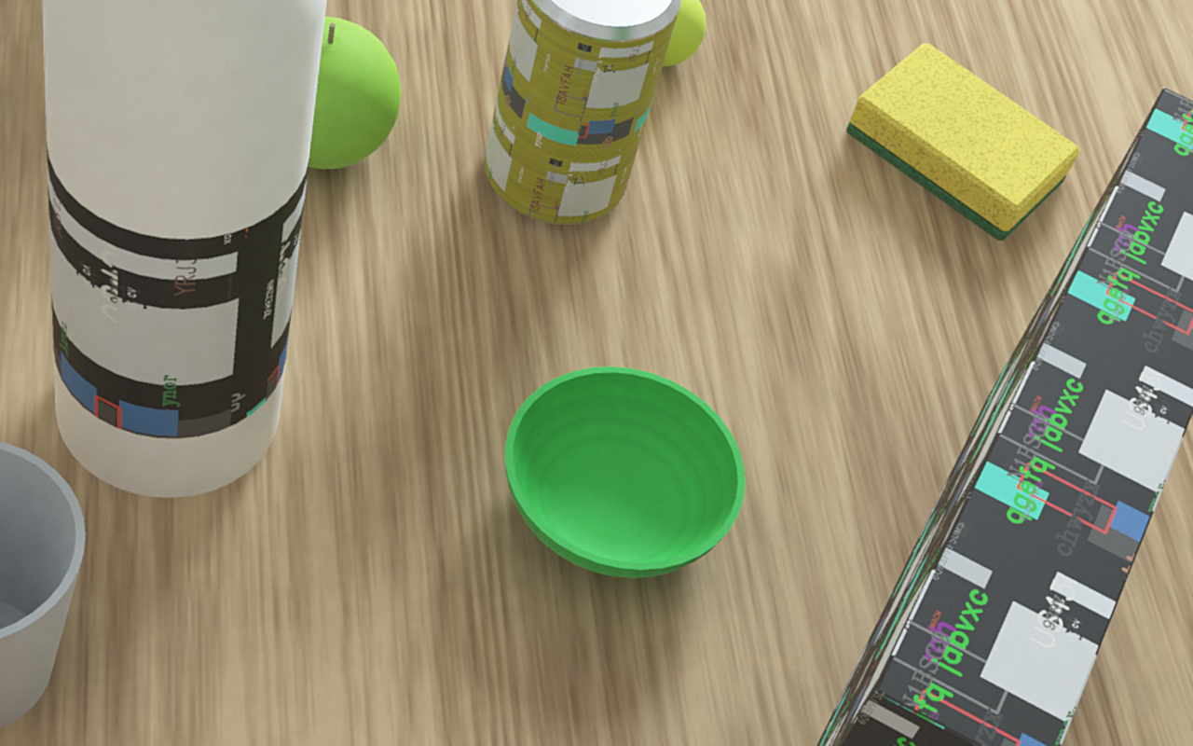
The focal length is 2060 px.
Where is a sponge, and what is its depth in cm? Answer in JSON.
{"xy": [962, 141], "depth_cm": 97.0}
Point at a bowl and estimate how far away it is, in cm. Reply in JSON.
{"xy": [623, 471], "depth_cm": 84.4}
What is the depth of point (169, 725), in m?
0.744
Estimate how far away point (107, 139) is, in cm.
64.8
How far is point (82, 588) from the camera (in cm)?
77.0
